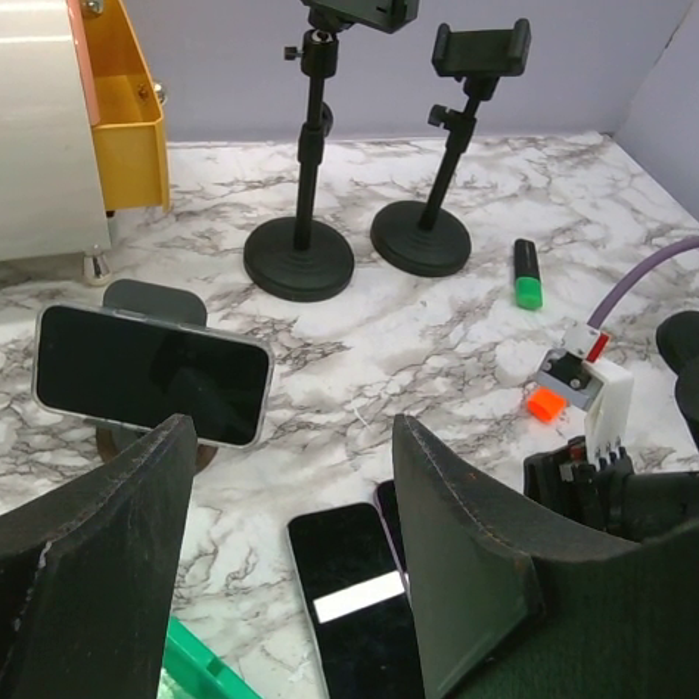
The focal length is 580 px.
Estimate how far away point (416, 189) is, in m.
0.710
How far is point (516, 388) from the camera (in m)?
0.535
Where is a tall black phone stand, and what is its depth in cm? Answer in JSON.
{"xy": [422, 238], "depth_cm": 62.0}
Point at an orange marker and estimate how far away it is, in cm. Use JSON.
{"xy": [546, 407], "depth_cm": 50.7}
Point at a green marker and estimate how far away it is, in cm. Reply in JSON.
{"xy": [524, 251], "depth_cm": 64.5}
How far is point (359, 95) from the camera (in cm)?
72.7
